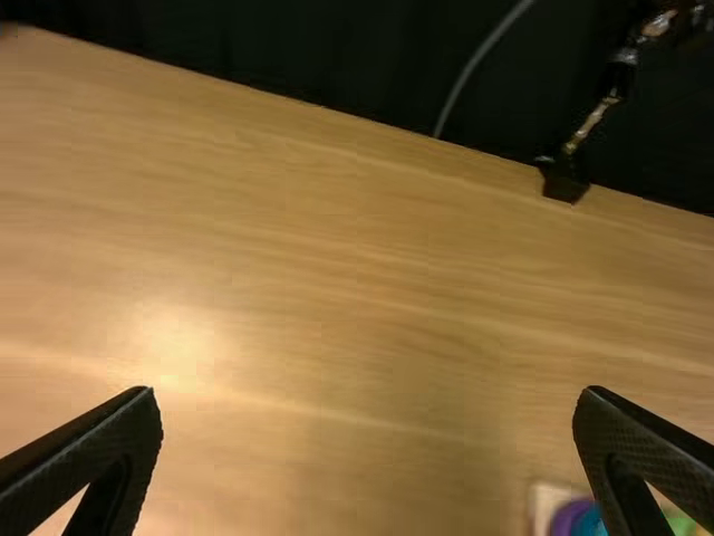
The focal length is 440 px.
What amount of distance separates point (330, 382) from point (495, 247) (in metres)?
0.23

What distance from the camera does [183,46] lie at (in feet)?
1.64

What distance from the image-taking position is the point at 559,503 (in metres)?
0.32

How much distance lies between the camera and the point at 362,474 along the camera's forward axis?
0.32 metres

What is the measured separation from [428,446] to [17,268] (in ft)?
1.16

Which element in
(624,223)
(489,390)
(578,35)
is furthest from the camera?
(624,223)

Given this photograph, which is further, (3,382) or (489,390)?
(489,390)

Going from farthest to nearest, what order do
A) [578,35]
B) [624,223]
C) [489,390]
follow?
[624,223], [578,35], [489,390]

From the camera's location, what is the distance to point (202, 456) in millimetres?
302

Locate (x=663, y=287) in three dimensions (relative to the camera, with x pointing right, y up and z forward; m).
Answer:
(0.343, -0.025, 0.490)

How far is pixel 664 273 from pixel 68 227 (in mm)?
620

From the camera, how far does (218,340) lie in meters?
0.35

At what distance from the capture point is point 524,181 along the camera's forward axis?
20.97 inches

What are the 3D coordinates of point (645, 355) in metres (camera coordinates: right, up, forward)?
(0.285, -0.090, 0.433)

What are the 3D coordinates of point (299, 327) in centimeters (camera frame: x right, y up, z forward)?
(-5.2, -5.2, 36.9)

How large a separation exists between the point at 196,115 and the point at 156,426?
46.0cm

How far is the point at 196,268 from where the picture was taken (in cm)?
37.7

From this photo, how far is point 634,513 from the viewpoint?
2.55 inches

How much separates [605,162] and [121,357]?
0.61m

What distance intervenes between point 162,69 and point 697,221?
0.70 m

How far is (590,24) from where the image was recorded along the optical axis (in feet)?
1.48

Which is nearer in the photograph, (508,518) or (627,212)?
(508,518)

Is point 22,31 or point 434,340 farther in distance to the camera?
point 22,31
